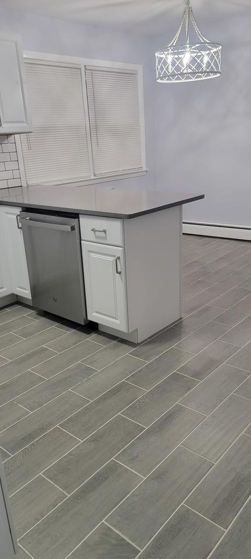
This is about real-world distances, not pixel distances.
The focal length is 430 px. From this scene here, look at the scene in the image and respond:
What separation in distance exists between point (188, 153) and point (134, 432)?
4.25 meters

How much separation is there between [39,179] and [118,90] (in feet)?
5.13

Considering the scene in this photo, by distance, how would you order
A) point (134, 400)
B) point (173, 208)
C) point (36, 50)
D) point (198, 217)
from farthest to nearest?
point (198, 217) → point (36, 50) → point (173, 208) → point (134, 400)

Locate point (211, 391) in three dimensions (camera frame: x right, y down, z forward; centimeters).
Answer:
(45, 59, 227)

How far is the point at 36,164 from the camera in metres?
4.18

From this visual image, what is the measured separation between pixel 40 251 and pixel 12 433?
1.36m

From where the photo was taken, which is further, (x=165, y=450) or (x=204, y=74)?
(x=204, y=74)

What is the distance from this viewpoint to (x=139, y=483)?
1712 millimetres

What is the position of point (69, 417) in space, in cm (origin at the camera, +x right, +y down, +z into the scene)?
(-27, 68, 212)

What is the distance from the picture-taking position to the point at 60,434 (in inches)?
79.1

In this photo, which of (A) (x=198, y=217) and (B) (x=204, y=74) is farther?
(A) (x=198, y=217)

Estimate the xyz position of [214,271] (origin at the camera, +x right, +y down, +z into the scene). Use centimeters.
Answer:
(86, -8, 418)

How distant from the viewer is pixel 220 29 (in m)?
4.77

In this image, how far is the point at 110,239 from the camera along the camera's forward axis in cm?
255

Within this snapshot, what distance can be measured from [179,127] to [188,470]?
4610mm

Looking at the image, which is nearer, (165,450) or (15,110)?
(165,450)

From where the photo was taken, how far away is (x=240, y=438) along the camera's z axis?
1924mm

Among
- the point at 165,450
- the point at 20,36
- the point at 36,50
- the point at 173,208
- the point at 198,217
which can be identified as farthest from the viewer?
the point at 198,217

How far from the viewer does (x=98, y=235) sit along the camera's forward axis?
2.61 meters

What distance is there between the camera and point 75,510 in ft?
5.26

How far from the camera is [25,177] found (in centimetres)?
407

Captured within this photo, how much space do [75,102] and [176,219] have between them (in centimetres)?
233

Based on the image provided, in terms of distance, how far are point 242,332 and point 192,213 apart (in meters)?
3.00
